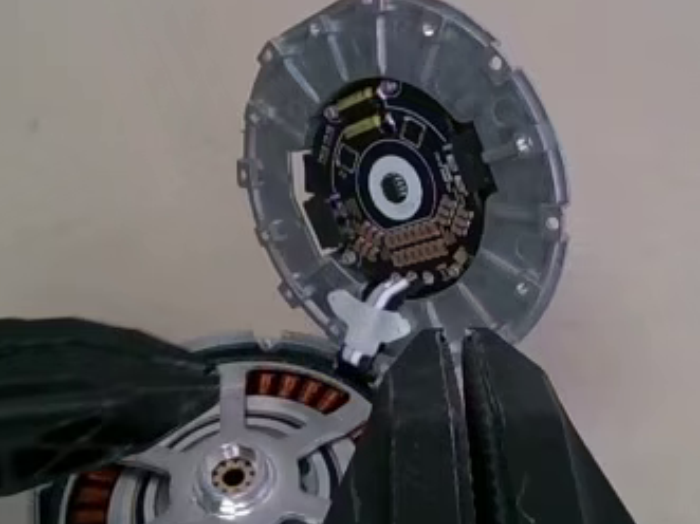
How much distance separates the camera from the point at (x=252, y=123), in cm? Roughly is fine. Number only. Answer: 22
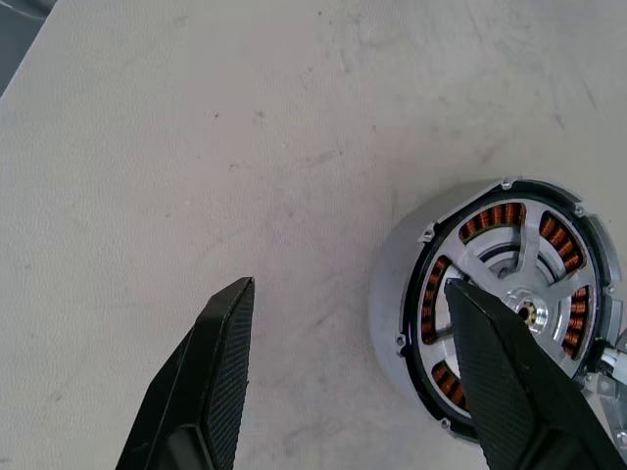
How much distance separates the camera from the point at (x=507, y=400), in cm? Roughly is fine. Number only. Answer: 7
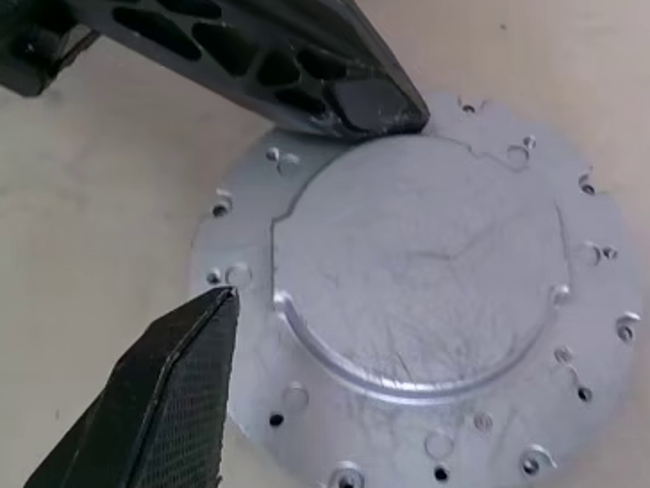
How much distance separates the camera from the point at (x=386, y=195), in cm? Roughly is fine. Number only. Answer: 15
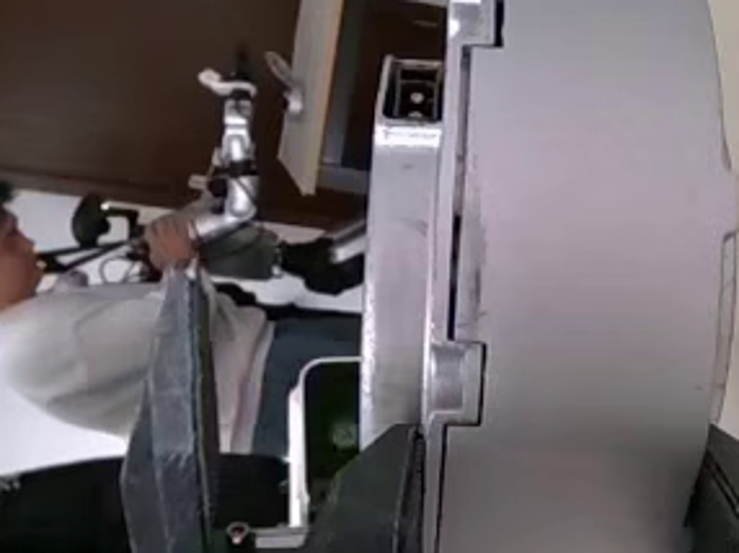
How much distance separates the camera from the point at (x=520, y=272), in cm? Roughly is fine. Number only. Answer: 9
